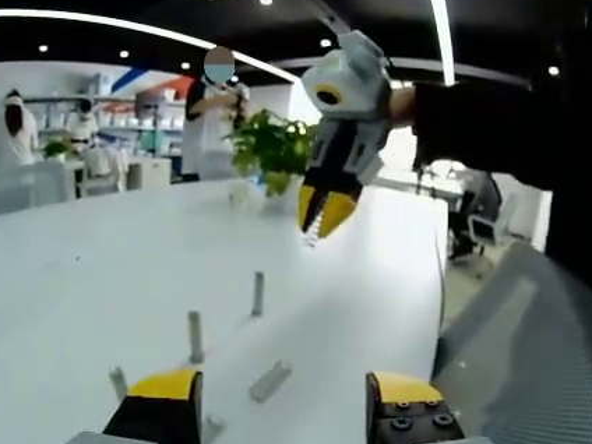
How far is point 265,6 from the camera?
9.941 ft

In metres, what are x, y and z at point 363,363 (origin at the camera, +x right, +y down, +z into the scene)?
(0.076, 0.157, 0.297)

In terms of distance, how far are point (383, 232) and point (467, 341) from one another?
1.898 feet

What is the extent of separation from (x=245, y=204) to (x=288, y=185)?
19.1cm

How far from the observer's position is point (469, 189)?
3.240 meters

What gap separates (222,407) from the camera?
0.218 metres

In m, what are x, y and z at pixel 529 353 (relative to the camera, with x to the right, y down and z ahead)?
(0.210, 0.113, 0.182)

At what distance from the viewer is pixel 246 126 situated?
37.30 inches

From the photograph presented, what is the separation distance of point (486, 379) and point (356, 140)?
279 millimetres

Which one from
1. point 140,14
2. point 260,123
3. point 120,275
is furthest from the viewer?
point 140,14

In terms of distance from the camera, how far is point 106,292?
1.206ft

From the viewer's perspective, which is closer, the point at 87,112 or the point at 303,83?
the point at 303,83

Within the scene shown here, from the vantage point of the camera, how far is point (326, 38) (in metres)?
3.853

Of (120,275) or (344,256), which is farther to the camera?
(344,256)

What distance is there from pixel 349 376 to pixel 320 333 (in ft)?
0.267

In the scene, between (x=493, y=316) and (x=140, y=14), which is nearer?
(x=493, y=316)

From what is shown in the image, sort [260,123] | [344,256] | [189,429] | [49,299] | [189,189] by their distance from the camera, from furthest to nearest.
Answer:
[189,189]
[260,123]
[344,256]
[49,299]
[189,429]

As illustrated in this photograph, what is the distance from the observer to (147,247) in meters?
0.558

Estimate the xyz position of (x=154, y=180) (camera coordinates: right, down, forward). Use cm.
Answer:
(-158.4, -47.7, 303.2)

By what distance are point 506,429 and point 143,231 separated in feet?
2.508

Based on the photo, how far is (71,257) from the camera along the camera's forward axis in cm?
45.6

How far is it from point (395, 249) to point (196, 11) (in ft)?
13.172

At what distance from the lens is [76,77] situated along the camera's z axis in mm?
3354
